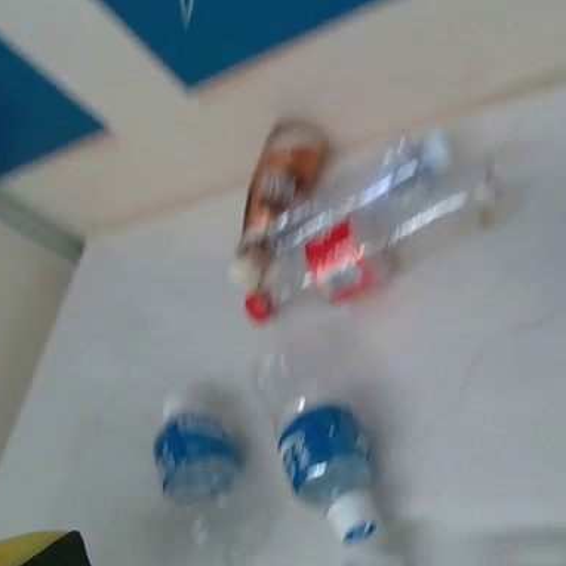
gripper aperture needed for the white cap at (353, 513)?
~0.030 meters

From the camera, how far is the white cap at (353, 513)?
~0.379 meters

